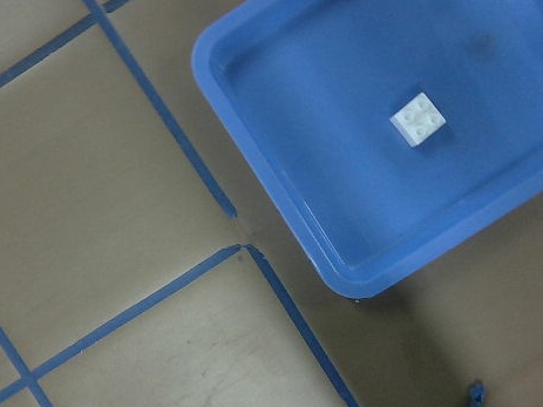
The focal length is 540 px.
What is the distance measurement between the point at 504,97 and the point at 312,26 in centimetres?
18.7

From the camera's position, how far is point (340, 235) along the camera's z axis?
1.646 feet

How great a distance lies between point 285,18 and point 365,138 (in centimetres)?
13.0

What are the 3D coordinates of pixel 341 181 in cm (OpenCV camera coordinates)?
(6.5, -2.0, 50.4)

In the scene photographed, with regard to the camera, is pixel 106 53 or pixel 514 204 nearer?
pixel 514 204

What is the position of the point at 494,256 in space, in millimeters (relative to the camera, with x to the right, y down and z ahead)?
(205, 49, 502)

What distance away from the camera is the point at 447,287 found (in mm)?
501

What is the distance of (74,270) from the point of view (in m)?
0.505

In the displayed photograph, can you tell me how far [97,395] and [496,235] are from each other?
1.318 ft

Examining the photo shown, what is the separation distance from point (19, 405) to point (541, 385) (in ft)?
1.612

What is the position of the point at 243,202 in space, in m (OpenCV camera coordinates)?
(-0.026, -0.001, 0.506)

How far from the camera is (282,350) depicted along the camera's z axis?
0.502m

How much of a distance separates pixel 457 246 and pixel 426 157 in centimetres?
8.7

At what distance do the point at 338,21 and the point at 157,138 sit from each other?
0.645 ft

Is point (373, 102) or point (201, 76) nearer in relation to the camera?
point (201, 76)

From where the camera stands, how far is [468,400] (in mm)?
499

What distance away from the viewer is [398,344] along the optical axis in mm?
501

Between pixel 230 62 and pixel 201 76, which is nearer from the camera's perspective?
pixel 201 76

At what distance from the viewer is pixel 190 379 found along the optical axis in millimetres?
502

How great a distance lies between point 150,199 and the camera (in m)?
0.507

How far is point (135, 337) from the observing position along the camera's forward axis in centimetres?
50.3
